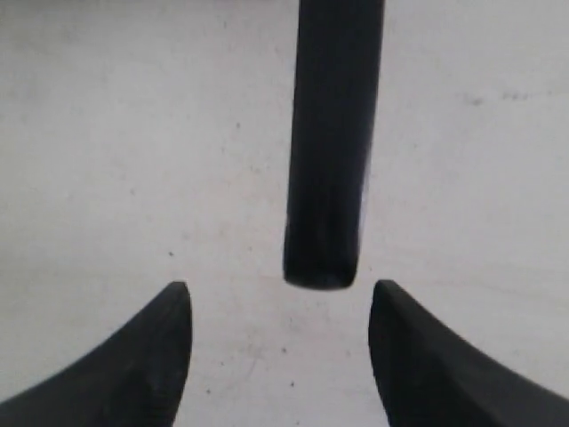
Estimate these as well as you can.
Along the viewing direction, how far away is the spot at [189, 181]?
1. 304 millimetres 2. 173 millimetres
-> 2
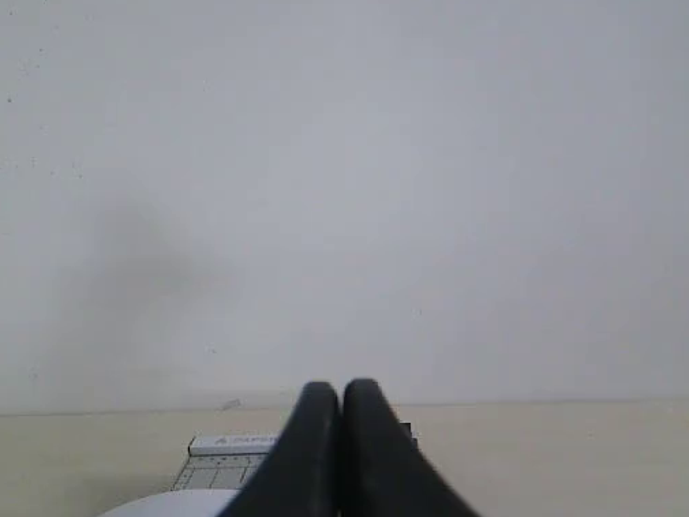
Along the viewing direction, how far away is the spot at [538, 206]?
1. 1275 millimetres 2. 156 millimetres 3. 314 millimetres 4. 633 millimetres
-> 4
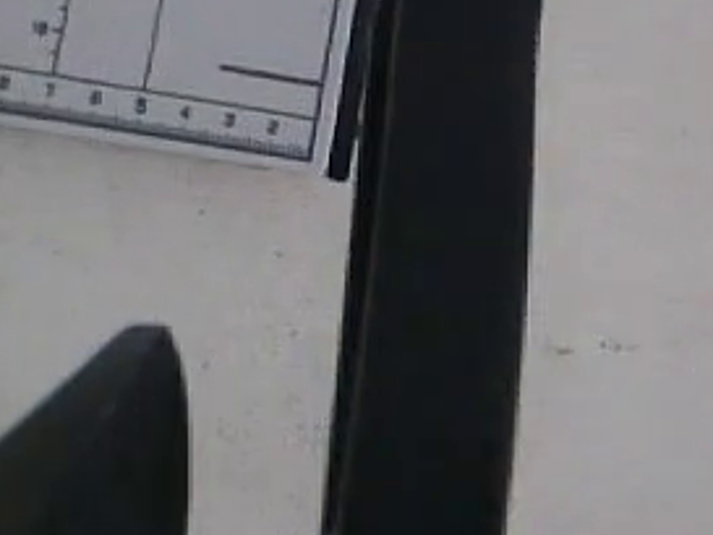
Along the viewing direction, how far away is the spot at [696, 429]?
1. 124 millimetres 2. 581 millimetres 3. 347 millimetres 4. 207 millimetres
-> 3
